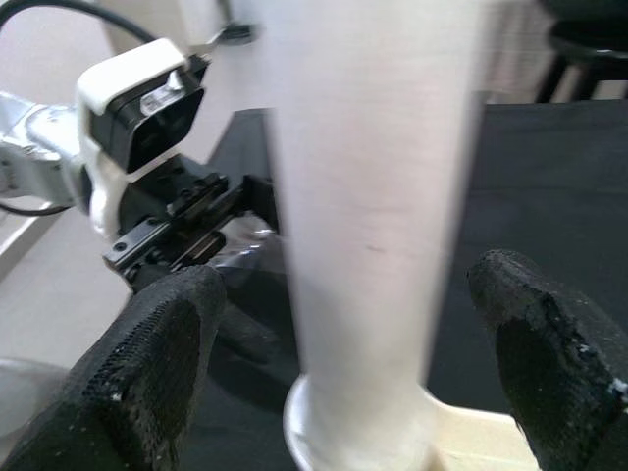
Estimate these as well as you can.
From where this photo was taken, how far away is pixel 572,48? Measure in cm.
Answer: That's 87.0 centimeters.
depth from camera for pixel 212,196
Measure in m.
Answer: About 0.214 meters.
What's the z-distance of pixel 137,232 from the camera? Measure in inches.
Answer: Roughly 7.7 inches.
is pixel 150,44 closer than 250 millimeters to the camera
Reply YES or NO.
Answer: YES.
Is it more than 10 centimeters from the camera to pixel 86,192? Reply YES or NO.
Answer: YES.
